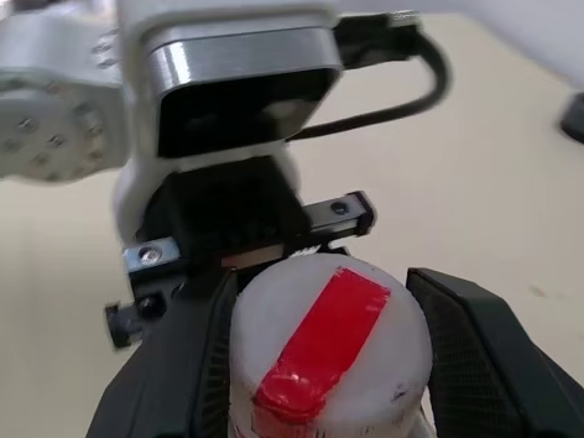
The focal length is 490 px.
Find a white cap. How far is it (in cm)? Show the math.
Location: (364, 420)
Endpoints: (231, 364), (431, 364)
Span in the image = 431 - 231 = 200 px
True span ≈ 3.5 cm
Depth = focal length · true span / span in the image = 490 · 3.5 / 200 = 8.6 cm
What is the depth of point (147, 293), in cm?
13.2
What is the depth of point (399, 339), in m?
0.09
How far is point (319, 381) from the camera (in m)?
0.08
